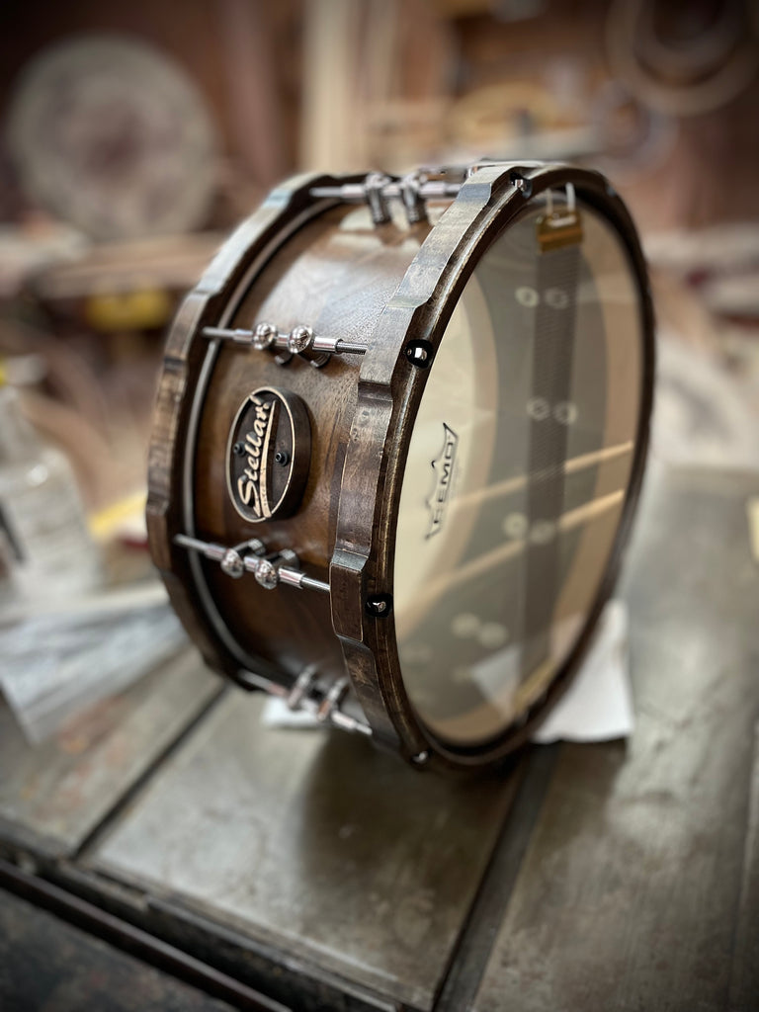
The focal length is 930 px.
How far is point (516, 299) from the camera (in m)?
0.582
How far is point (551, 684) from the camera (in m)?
0.711
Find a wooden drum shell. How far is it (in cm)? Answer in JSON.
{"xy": [346, 429], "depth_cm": 52.1}
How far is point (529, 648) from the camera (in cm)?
70.5
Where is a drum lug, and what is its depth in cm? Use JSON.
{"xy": [290, 342], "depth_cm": 53.2}
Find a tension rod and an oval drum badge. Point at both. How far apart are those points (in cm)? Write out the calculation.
Tension rod: pixel (255, 562), depth ≈ 55.1 cm
Oval drum badge: pixel (268, 455), depth ≈ 54.2 cm
Gap across the image ≈ 6.4 cm
Depth gap = 55.1 − 54.2 = 0.9 cm
Straight-line distance = √(gap across the image² + depth gap²) = √(6.4² + 0.9²) = 6.5 cm
